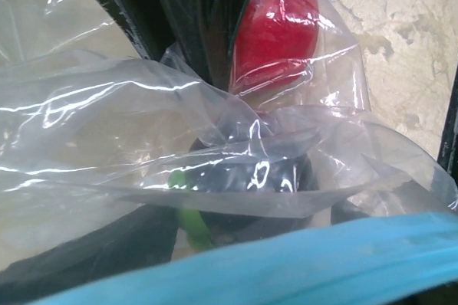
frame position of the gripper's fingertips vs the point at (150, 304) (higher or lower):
higher
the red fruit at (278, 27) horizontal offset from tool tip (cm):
right by 1.2
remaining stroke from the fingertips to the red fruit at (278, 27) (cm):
8.4
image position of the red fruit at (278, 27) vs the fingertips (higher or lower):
higher
